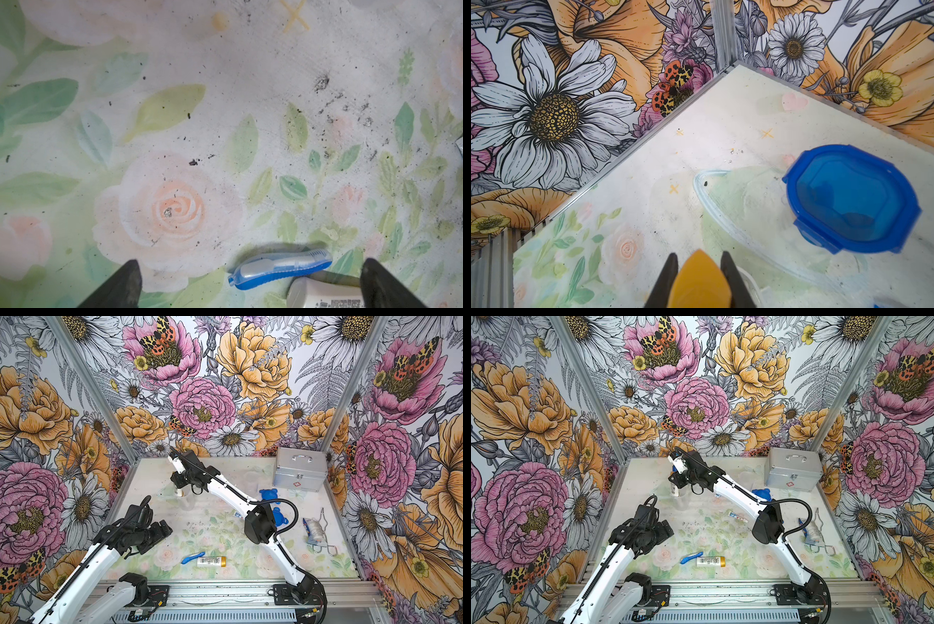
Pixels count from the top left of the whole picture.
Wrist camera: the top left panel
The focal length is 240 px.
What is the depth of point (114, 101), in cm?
16.0
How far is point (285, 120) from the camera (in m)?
0.210
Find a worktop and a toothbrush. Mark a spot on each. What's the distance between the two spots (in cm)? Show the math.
Worktop: at (178, 98), depth: about 17.5 cm
Toothbrush: at (280, 266), depth: about 22.3 cm
Difference in the image plane: about 15.9 cm
Depth difference = 22.3 - 17.5 = 4.8 cm
Straight-line distance = sqrt(difference in the image plane^2 + depth difference^2) = sqrt(15.9^2 + 4.8^2) = 16.6 cm
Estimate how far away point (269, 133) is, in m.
0.207
